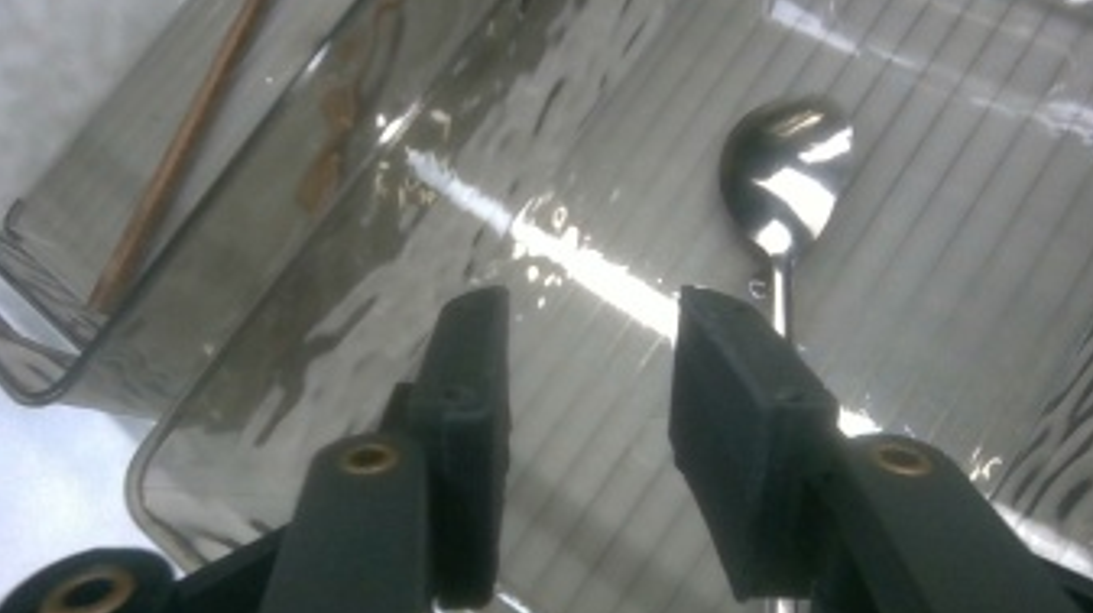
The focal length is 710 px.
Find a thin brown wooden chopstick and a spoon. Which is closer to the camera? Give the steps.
Thin brown wooden chopstick: at (167, 176), depth ≈ 25.6 cm
Spoon: at (789, 144), depth ≈ 20.6 cm
Compare the depths: 20.6 < 25.6
Answer: spoon
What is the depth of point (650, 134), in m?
0.225
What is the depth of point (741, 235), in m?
0.209
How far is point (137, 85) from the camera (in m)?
0.282
